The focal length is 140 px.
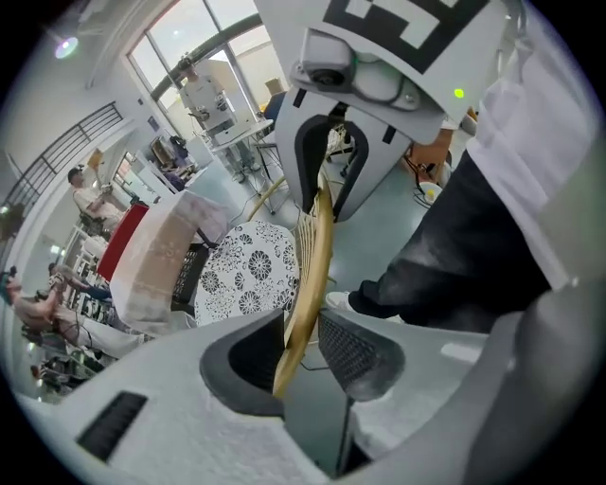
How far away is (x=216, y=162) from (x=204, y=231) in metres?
3.160

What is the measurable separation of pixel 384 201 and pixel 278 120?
3.724 ft

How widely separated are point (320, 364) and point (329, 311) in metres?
0.747

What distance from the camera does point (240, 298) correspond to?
16.07 inches

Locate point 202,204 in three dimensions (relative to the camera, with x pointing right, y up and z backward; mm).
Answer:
(-498, 178, -607)

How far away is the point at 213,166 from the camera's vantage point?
2.757 meters

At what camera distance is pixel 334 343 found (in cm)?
8.5

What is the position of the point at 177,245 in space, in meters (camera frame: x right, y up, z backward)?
(-0.549, -0.024, -0.505)

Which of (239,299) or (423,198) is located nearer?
(239,299)

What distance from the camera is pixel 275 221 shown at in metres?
1.206

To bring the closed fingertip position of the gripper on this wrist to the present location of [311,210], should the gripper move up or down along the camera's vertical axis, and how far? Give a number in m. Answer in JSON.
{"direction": "up", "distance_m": 0.085}

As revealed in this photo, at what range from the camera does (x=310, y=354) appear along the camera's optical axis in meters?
0.621

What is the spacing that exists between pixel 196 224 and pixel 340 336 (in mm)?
766

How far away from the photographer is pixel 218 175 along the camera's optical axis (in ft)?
7.543

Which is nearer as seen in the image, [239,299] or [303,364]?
[239,299]

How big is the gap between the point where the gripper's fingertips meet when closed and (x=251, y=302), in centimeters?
35.6

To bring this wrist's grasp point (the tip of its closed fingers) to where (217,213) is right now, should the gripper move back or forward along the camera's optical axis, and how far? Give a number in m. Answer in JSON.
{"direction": "forward", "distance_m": 0.566}

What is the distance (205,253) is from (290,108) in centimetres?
93.8

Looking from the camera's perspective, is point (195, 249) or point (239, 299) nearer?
point (239, 299)

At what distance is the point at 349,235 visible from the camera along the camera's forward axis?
0.930 metres

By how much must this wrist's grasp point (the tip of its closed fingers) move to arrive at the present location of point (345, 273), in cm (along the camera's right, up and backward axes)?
(23.5, -14.0, -69.7)

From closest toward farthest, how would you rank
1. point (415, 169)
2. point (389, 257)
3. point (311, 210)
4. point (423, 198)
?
point (311, 210)
point (389, 257)
point (423, 198)
point (415, 169)

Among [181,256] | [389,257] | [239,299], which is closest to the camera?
[239,299]

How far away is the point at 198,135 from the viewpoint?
2683mm

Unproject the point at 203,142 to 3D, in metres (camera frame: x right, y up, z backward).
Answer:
(-2.574, 2.510, -2.795)

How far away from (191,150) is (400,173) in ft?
15.169

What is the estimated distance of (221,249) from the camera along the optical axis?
50.2cm
